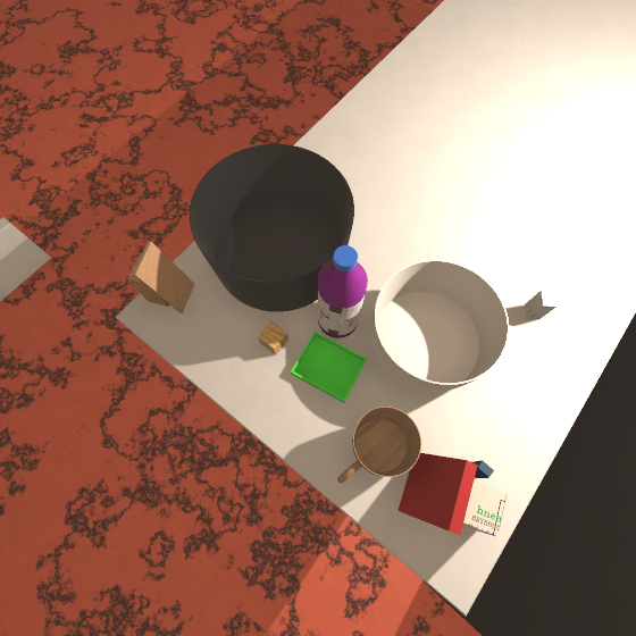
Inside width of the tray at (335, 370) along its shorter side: 73 mm
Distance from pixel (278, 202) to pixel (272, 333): 280 mm
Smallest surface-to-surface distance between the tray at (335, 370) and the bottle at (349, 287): 8 mm
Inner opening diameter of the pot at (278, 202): 251 mm
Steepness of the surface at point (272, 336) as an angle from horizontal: 1°
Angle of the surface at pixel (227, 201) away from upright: 4°
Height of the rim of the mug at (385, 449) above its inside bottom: 69 mm
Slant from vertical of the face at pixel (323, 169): 3°
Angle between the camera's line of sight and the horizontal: 69°
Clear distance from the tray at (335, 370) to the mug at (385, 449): 42 mm
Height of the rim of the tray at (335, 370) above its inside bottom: 11 mm
